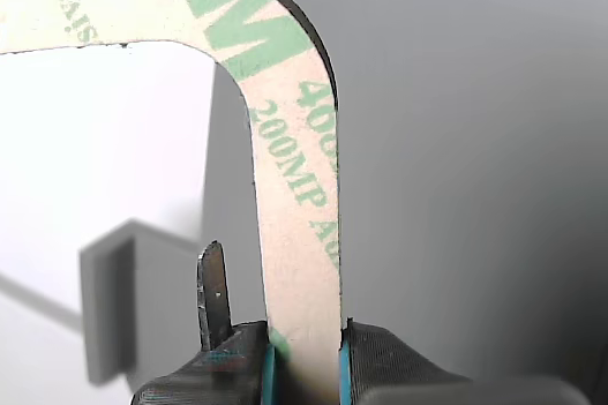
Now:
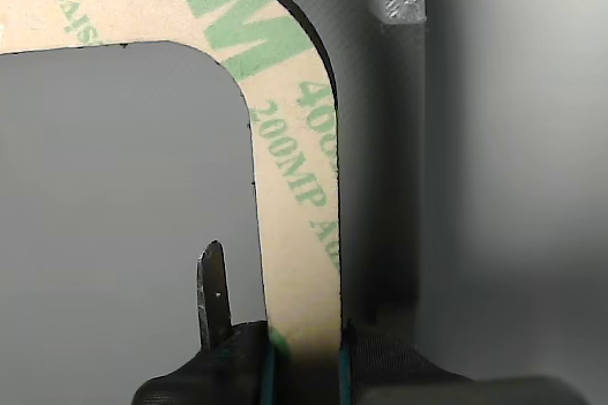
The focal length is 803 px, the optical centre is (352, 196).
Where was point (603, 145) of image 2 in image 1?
out of view
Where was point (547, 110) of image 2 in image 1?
out of view
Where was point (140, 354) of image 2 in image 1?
[440, 237]
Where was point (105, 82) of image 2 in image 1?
[499, 10]
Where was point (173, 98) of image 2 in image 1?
[547, 36]
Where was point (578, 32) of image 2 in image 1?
out of view
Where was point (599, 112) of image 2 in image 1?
out of view
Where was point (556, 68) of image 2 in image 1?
out of view
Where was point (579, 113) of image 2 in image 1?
out of view
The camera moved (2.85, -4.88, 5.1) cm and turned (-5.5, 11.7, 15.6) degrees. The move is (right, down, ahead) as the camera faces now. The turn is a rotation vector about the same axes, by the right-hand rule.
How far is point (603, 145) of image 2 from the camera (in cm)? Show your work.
In image 1: out of view, so can't triangulate
Depth ~ 19.2 cm
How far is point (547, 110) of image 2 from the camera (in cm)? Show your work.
In image 1: out of view, so can't triangulate
Depth ~ 18.9 cm
